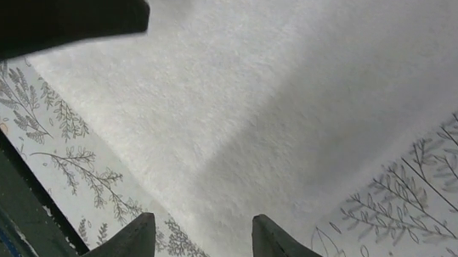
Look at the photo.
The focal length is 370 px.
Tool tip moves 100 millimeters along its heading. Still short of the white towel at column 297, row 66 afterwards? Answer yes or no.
No

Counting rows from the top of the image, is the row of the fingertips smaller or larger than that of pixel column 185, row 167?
Larger

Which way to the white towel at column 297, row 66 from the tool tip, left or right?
Right

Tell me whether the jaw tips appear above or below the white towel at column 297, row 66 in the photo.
Below

